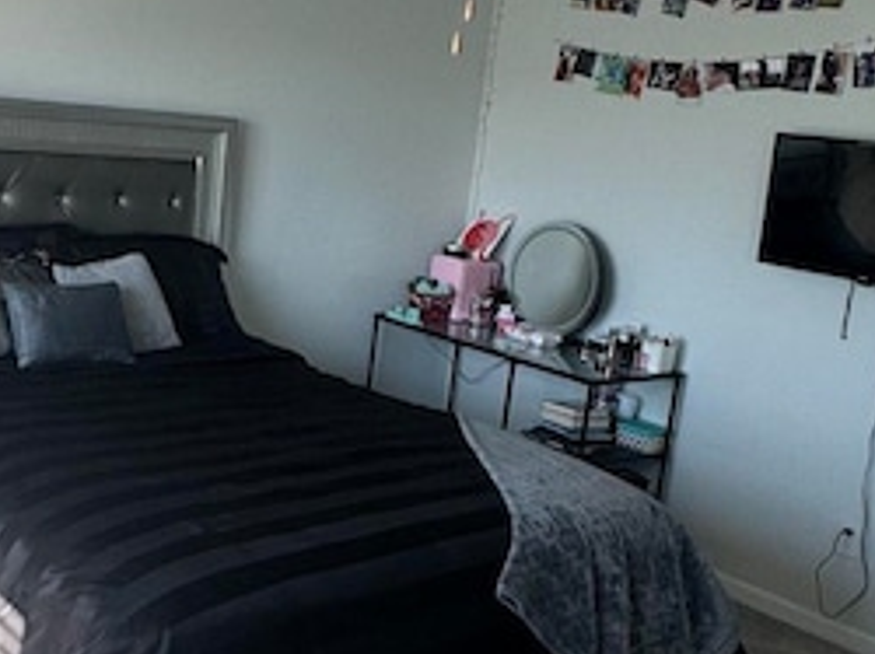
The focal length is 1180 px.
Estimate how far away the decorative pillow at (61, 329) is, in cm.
338.8
